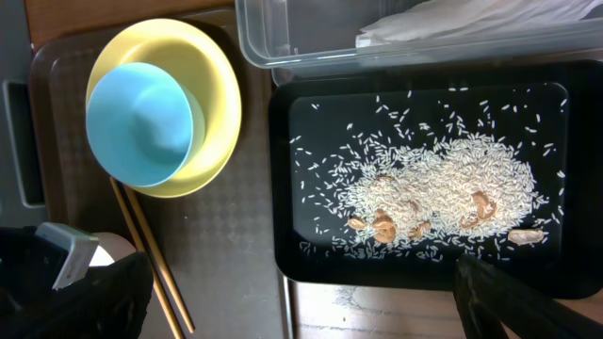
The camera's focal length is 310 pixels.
**Question:** How far off are the gripper fingertips from the light blue bowl located at column 138, row 112?
(a) 320 mm
(b) 168 mm
(c) 607 mm
**Answer:** a

**Question:** how far from the wooden chopstick located at column 162, row 296 are the gripper tips right now
(a) 338 mm
(b) 677 mm
**Answer:** a

**Question:** How far are you from the yellow plate located at column 162, row 42? Measure from the fingertips.
(a) 319 mm
(b) 178 mm
**Answer:** a

